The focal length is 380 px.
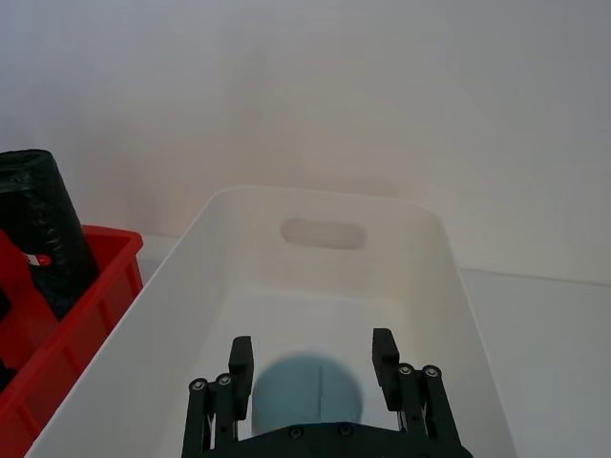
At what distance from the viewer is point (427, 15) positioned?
30.5 cm

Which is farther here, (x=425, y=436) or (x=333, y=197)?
(x=333, y=197)

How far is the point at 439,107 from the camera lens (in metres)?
0.343

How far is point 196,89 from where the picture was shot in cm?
36.4

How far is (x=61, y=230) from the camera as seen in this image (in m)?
0.279

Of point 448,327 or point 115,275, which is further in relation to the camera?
point 115,275

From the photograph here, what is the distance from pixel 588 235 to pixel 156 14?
479 mm

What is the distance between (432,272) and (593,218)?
0.222m

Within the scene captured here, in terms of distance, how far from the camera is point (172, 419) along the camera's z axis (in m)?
0.267

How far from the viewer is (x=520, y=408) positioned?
29.4 cm

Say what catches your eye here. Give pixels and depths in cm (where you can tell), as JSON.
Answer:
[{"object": "cotton swab tub", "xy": [310, 393]}, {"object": "white box", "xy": [324, 197], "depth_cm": 34.2}]

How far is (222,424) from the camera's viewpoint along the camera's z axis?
0.119m

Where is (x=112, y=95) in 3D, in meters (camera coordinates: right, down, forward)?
(-0.195, -0.136, 0.379)

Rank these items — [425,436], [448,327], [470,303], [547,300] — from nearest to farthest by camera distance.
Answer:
[425,436]
[470,303]
[448,327]
[547,300]

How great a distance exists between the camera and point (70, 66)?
367 millimetres

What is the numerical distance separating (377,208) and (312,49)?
5.99 inches

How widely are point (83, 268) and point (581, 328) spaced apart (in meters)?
0.461

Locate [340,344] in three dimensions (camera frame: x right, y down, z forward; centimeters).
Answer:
(3.2, 10.2, 33.0)
